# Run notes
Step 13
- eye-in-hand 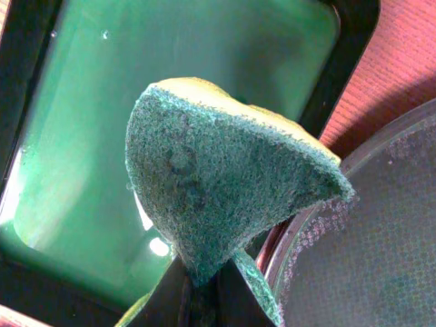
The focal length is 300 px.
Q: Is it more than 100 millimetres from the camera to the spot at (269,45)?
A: Yes
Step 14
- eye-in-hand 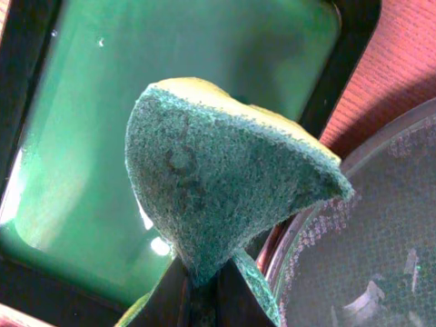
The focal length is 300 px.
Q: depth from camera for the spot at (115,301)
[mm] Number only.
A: 229
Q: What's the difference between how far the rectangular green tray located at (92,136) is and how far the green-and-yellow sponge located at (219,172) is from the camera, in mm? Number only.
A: 131
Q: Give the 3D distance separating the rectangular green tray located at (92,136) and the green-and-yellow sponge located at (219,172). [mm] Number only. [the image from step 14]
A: 161
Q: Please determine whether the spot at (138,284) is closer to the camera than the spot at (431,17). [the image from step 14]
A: No
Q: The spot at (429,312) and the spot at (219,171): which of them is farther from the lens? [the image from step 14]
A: spot at (429,312)
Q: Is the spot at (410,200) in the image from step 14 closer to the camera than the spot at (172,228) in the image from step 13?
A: No
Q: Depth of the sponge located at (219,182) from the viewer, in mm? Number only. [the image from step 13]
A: 77
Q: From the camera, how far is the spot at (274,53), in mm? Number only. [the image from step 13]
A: 196
